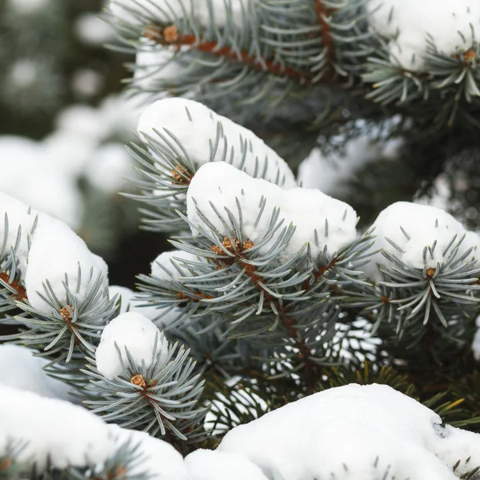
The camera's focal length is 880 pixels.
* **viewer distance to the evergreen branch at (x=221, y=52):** 0.471 meters
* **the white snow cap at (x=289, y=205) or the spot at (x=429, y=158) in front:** the white snow cap at (x=289, y=205)
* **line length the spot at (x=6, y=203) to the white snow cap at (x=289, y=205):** 0.127 meters
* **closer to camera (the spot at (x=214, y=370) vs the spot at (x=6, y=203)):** the spot at (x=6, y=203)
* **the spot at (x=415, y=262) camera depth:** 0.382 meters
